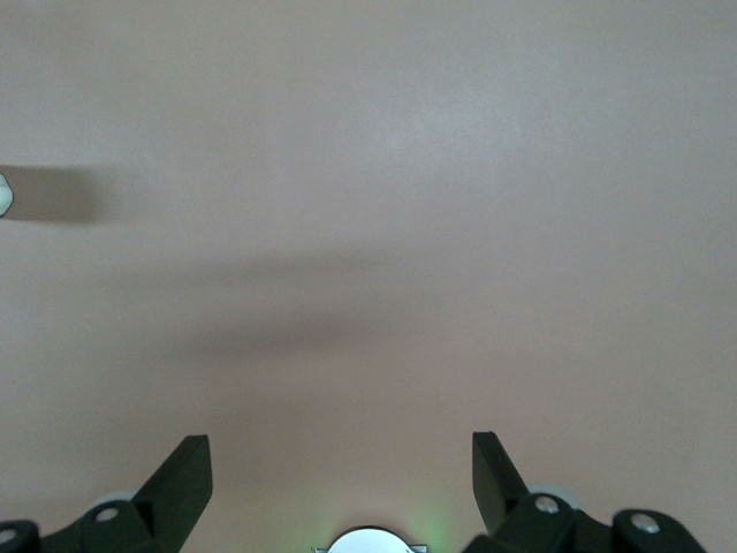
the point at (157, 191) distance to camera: 0.609 metres
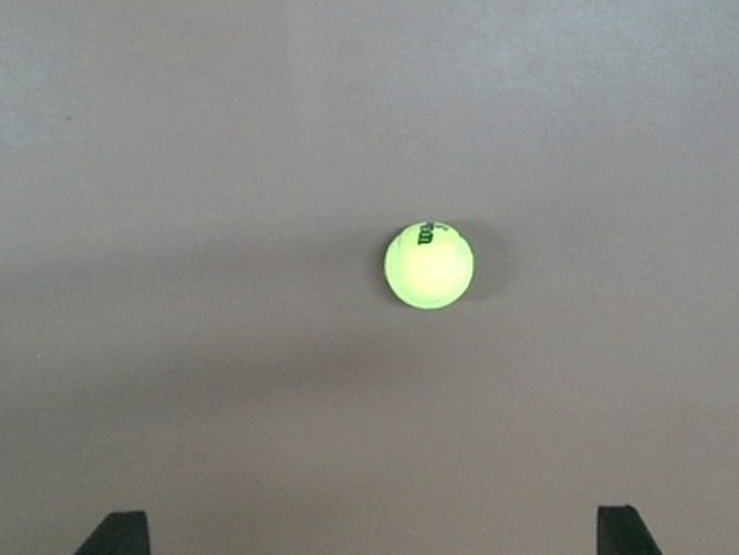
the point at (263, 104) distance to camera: 0.611 metres
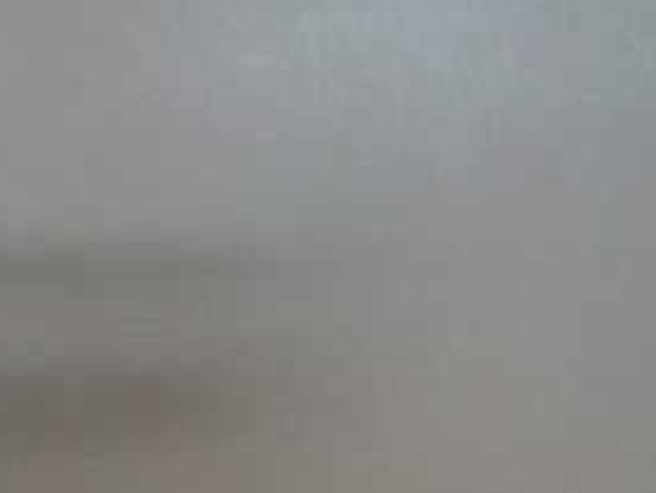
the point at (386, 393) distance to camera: 0.631 metres
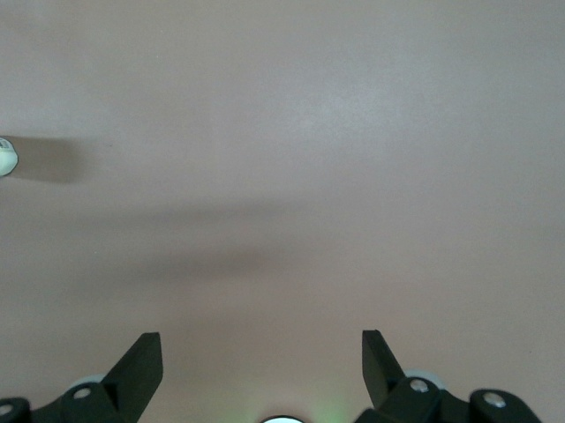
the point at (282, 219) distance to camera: 0.631 metres
